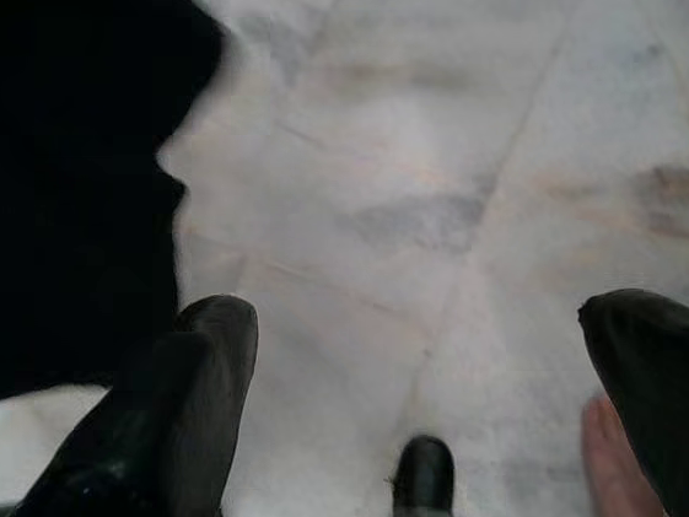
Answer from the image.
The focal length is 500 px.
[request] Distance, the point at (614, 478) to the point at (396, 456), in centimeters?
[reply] 24.8 centimeters
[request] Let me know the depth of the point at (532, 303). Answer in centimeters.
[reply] It's about 62.6 centimeters away.
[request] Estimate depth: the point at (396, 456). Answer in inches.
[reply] 24.3 inches.
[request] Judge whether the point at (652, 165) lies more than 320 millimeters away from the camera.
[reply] yes
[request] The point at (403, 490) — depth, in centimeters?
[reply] The point at (403, 490) sits about 48.9 centimeters away.
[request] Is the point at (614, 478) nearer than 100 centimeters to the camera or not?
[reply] yes
